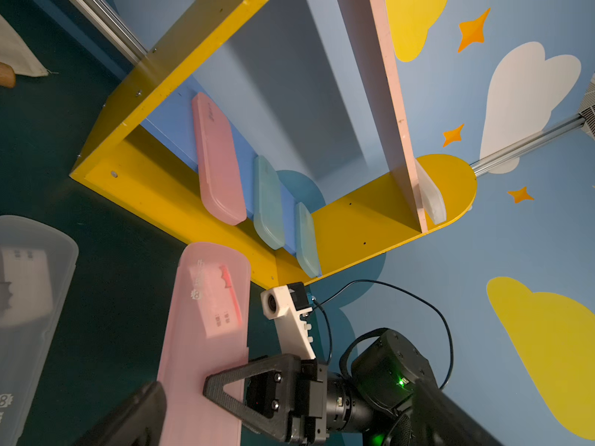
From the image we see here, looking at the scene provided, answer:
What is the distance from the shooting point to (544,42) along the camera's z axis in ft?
2.02

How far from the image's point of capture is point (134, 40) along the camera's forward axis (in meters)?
0.42

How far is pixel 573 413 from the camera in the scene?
1.800 feet

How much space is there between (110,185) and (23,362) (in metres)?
0.23

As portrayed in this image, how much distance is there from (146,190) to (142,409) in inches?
16.24

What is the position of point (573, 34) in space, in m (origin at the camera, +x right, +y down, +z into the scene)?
(0.614, -0.391, 0.615)

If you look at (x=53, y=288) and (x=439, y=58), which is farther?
(x=439, y=58)

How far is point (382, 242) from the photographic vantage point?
1.987ft

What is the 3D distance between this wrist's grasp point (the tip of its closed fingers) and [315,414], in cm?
15.4

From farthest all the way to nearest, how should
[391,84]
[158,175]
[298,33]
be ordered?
1. [298,33]
2. [158,175]
3. [391,84]

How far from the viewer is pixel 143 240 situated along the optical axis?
38.2 centimetres

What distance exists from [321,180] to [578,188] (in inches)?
28.21

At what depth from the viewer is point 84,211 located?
0.32m

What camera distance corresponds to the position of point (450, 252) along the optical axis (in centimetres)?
81.5

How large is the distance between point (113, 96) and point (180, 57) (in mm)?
230

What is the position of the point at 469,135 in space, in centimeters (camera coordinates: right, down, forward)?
(51.3, -24.1, 78.4)

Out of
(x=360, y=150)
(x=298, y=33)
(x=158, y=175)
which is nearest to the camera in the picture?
(x=158, y=175)

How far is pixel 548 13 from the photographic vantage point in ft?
1.87

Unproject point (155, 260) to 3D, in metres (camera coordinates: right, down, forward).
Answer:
(-0.226, 0.058, 0.386)

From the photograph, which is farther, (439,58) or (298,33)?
(439,58)

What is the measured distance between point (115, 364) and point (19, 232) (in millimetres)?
164

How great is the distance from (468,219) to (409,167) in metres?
0.56

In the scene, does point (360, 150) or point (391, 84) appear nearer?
point (391, 84)

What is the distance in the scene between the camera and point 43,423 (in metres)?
0.20

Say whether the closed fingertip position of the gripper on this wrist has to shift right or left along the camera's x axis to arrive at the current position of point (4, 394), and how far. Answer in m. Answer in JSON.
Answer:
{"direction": "left", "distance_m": 0.238}

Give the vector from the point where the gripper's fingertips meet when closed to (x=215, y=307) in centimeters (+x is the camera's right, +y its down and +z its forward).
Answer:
(-7.7, 2.0, 14.5)

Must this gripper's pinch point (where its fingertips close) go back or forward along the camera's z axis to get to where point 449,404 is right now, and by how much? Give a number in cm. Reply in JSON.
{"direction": "back", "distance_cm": 1.8}
